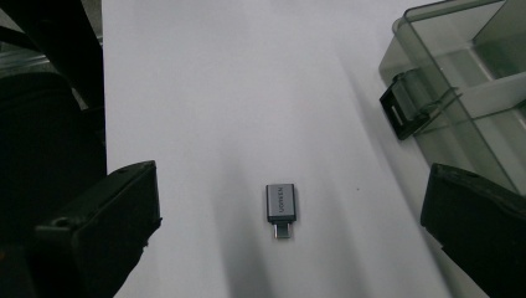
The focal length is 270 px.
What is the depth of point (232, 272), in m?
0.13
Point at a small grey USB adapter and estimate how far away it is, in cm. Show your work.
Location: (279, 199)
Endpoints: (281, 184), (281, 237)
Size in pixels = 237 - 184 = 53 px
Physical size ≈ 2.6 cm
Depth = focal length · physical size / size in pixels = 270 · 2.6 / 53 = 13.2 cm
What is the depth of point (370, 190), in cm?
14.2
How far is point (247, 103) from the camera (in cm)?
16.6
